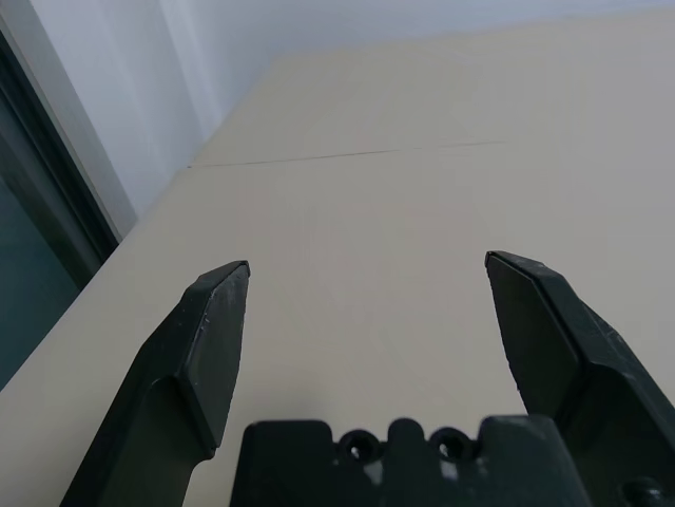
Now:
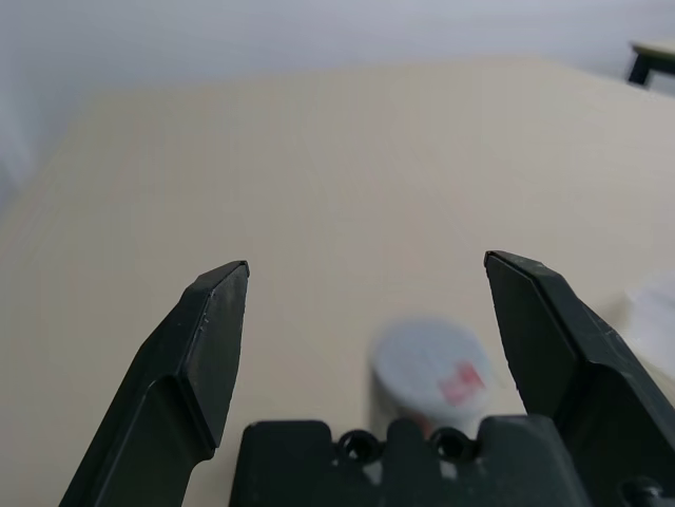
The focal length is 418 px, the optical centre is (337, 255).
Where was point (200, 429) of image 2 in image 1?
on the gripper
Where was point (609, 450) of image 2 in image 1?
on the gripper
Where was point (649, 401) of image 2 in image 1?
on the gripper
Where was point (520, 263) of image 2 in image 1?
on the gripper
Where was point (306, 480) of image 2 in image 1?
on the gripper
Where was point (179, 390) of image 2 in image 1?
on the gripper
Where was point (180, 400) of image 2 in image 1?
on the gripper
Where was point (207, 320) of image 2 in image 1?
on the gripper
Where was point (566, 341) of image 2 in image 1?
on the gripper
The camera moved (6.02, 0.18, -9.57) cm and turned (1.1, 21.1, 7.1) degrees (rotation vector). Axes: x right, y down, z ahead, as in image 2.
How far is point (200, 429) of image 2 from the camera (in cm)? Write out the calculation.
In image 1: it moves with the camera, so can't triangulate
Depth by eye ≈ 8.4 cm
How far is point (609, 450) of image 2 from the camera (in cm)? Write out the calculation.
In image 1: it moves with the camera, so can't triangulate
Depth by eye ≈ 7.3 cm
